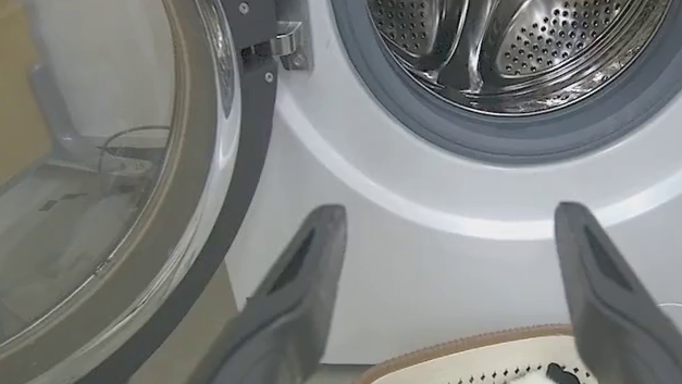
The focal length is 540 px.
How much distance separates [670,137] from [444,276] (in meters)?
0.27

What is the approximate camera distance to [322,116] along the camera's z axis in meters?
0.51

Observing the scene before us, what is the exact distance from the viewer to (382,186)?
0.54m

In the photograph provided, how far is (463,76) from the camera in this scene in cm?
82.5

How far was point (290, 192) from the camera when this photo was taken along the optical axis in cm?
54.0

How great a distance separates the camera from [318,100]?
50.4cm

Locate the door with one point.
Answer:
[223,170]

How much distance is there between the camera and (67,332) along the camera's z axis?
33.2 cm

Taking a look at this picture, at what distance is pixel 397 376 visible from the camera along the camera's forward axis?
1.690 feet

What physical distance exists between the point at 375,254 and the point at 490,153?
16.1cm

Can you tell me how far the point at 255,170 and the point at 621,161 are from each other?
0.34 meters

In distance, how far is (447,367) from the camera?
52.7 cm

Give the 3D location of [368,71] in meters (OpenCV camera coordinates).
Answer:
(0.024, -0.107, 0.480)

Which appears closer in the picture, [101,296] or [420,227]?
[101,296]

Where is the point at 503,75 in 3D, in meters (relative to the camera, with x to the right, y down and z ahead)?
(0.245, -0.180, 0.788)

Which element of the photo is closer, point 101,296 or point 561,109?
point 101,296

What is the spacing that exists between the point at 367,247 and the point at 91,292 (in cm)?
27.1
